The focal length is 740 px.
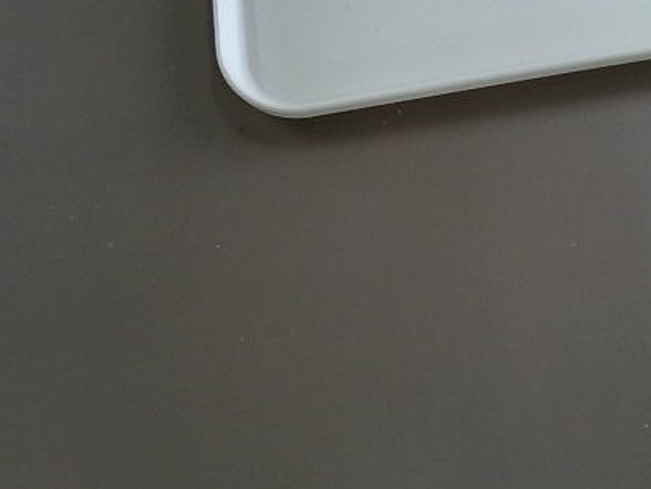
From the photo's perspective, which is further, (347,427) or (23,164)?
(23,164)

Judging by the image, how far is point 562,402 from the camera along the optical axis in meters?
0.256

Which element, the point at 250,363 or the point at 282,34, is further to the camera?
the point at 282,34

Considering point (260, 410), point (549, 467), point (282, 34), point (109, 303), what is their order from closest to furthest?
point (549, 467), point (260, 410), point (109, 303), point (282, 34)

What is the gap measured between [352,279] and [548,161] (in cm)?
8.8

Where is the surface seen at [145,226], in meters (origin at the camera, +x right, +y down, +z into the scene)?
(-0.073, -0.007, 0.303)

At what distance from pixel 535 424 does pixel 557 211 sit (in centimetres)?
8.0

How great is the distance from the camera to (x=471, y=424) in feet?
0.850

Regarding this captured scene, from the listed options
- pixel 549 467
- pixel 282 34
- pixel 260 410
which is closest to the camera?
pixel 549 467

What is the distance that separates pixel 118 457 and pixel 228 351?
5.7cm

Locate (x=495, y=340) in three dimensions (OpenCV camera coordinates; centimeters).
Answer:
(6.2, 3.5, 26.6)

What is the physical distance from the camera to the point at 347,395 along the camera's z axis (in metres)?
0.270

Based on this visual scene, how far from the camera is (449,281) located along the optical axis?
275mm

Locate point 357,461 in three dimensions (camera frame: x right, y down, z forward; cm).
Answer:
(1.1, 7.8, 26.2)

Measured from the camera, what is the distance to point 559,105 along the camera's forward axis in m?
0.288

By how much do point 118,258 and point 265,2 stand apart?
0.126 m

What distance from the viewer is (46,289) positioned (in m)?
0.303

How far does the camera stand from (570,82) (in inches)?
11.41

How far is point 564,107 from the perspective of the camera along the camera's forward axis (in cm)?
28.7

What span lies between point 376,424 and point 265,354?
0.050m

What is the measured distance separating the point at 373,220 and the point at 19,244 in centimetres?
14.7

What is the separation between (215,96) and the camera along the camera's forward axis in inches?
12.40

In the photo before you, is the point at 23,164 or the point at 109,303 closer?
the point at 109,303
